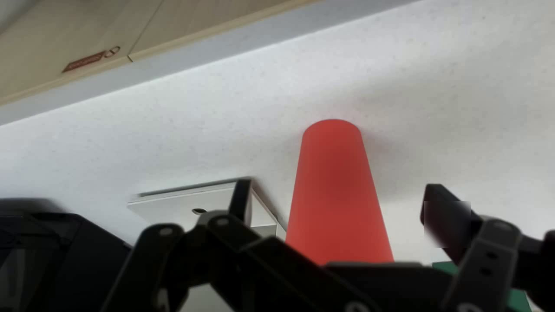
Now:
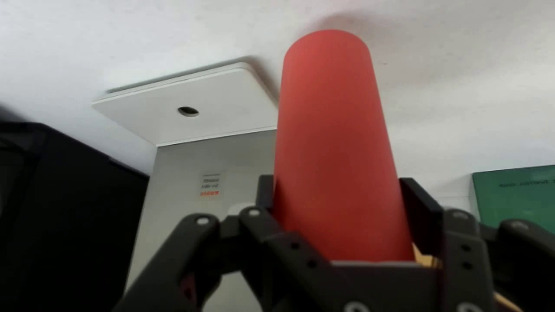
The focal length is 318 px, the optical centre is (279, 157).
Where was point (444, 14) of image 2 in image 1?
[379, 159]
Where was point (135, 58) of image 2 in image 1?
[167, 174]
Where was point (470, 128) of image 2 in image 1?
[421, 229]
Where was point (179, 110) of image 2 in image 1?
[193, 210]
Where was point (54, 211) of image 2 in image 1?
[75, 291]
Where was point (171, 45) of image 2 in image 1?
[194, 168]
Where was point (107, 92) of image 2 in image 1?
[140, 195]
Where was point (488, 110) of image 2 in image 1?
hidden
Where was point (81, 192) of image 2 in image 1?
[98, 274]
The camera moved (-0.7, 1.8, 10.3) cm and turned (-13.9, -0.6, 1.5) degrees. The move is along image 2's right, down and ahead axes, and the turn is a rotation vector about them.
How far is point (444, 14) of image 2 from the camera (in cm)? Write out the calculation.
In image 1: (379, 159)
Lens distortion: small
With the camera's turn undone = (379, 159) rotated by (13.9, 0.6, -1.5) degrees = (385, 77)
Shift in y = 77 − 14 = 63 px
Pixels from centre = 77 − 157 = -80 px
Depth = (focal length × move down − pixels from centre × move ahead) / shift = (318 × 1.8 − (-80) × 10.3) / 63 = (572.4 − (-824)) / 63 = 1396.4 / 63 = 22.2 cm
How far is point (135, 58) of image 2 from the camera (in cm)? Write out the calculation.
In image 1: (167, 174)
Lens distortion: small
With the camera's turn undone = (167, 174) rotated by (13.9, 0.6, -1.5) degrees = (169, 99)
Shift in y = 99 − 58 = 41 px
Pixels from centre = 99 − 157 = -58 px
Depth = (focal length × move down − pixels from centre × move ahead) / shift = (318 × 1.8 − (-58) × 10.3) / 41 = (572.4 − (-597.4)) / 41 = 1169.8 / 41 = 28.5 cm
